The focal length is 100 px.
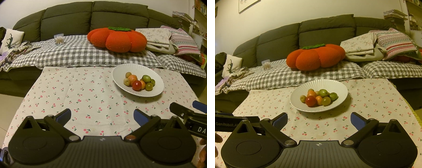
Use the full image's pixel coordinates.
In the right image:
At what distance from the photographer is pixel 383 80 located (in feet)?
1.325

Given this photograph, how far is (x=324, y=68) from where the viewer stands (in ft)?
1.779

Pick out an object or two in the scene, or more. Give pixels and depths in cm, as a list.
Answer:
- white ribbed plate (330, 85): 42.3 cm
- cherry-print tablecloth (372, 101): 32.2 cm
- orange pumpkin cushion (316, 58): 48.4 cm

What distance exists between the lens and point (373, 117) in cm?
25.8

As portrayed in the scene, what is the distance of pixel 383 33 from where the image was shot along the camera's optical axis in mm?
565

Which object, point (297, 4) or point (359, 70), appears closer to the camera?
point (359, 70)

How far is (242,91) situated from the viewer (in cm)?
57.7

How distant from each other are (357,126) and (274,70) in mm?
623

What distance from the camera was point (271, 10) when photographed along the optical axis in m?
0.974

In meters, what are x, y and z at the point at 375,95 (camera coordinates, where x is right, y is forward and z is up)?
(0.225, 0.348, -0.041)

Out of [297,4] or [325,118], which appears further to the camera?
[297,4]

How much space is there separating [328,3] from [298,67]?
1004 millimetres

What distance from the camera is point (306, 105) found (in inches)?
13.50

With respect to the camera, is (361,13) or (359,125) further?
(361,13)

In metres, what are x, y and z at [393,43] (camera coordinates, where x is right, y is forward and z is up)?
(0.491, 0.486, 0.273)

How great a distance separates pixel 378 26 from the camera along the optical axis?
2.613ft

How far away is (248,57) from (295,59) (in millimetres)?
961

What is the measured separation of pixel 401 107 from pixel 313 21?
109.1 cm
